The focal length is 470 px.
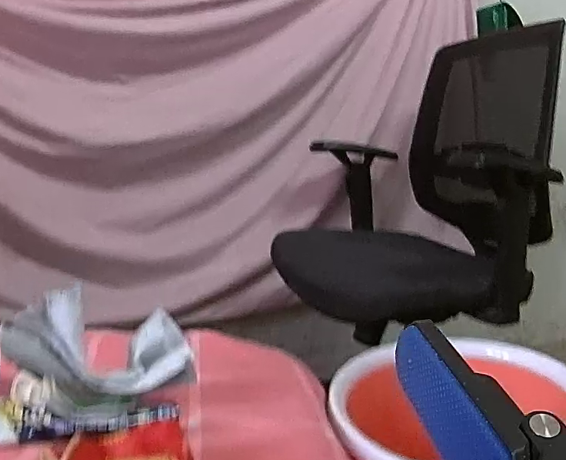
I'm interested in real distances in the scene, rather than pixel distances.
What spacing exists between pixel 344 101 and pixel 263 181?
314 mm

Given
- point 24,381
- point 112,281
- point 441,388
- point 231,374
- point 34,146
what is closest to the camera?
point 441,388

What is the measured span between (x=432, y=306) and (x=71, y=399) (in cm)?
54.5

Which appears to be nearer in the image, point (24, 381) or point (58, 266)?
point (24, 381)

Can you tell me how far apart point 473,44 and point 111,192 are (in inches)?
38.72

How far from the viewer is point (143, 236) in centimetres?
115.5

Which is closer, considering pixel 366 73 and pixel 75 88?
pixel 75 88

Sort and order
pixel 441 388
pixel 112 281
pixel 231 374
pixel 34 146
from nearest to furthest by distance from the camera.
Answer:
1. pixel 441 388
2. pixel 231 374
3. pixel 34 146
4. pixel 112 281

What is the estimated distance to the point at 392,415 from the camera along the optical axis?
0.515 m

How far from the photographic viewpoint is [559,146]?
4.903 ft

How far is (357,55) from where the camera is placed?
123.9 centimetres

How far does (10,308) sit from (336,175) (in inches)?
36.53

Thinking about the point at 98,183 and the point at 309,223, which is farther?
the point at 309,223

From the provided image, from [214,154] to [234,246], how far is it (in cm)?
24.1

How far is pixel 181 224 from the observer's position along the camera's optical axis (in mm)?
1178

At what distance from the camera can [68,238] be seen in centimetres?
110.1

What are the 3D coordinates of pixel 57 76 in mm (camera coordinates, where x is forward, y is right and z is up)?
(1067, -571, 393)

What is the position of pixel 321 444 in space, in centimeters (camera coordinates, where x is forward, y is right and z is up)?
(32.1, 3.3, -15.6)

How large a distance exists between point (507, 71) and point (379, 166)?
0.456 meters

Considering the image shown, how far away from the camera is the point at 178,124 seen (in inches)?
44.69

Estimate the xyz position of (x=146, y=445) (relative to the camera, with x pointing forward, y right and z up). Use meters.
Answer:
(0.245, -0.073, -0.126)

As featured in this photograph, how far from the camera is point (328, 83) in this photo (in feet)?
4.046

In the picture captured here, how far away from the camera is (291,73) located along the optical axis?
1.185 metres
